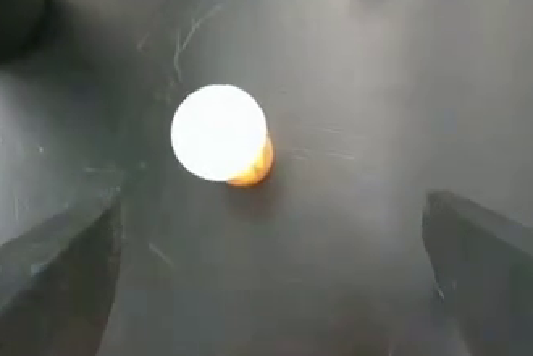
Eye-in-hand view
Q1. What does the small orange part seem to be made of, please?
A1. Plastic, it seems

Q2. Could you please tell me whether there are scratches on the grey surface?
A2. Yes, there are.

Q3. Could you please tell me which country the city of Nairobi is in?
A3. Kenya

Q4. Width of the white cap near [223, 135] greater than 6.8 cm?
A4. nope

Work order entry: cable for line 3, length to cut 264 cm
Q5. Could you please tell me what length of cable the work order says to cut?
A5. 264 cm

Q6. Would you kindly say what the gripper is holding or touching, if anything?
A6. The gripper isn't holding or touching anything.

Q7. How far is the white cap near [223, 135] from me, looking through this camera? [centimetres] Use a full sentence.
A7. The range from the camera to the white cap near [223, 135] is 25.3 cm.

